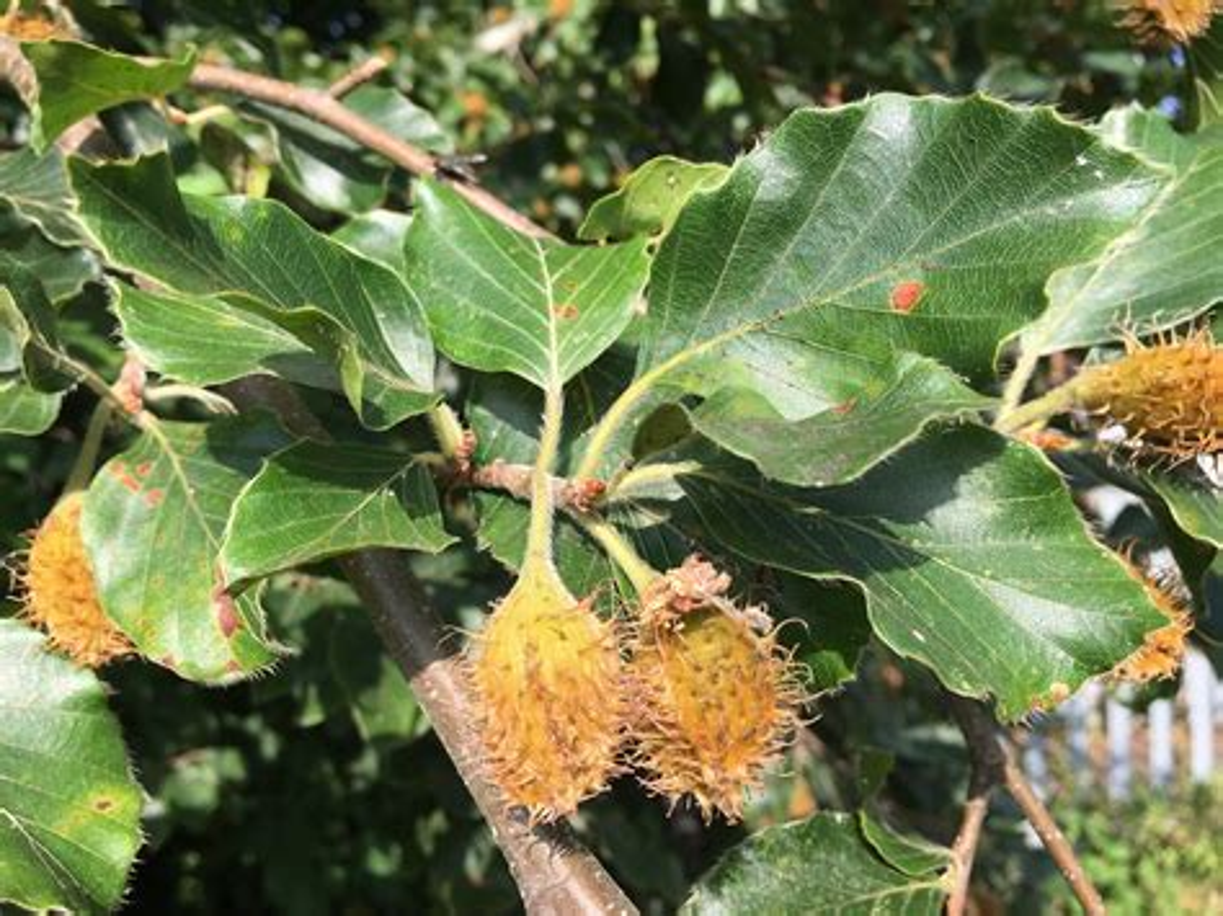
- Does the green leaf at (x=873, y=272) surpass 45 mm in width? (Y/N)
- N
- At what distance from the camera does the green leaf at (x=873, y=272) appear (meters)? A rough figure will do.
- about 0.24 m
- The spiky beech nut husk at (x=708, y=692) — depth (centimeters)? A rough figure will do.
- about 22 cm
